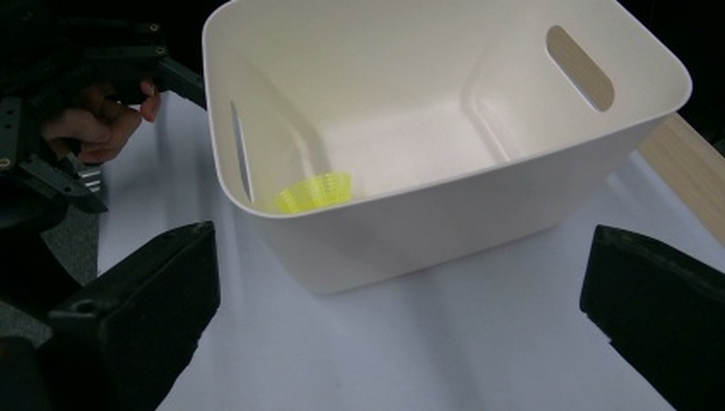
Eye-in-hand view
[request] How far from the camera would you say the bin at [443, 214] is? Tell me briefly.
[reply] Maybe 20.7 centimetres.
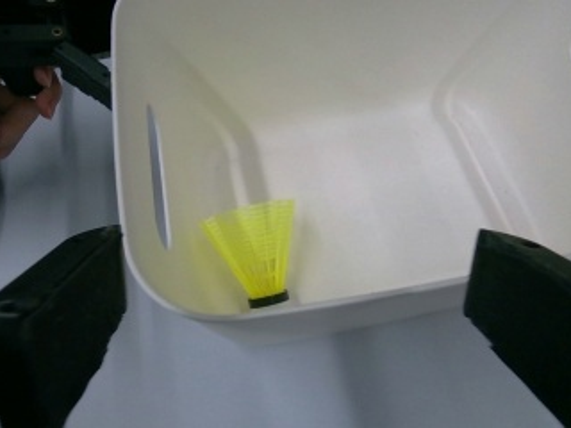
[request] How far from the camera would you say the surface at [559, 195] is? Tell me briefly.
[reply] Maybe 26.6 centimetres.
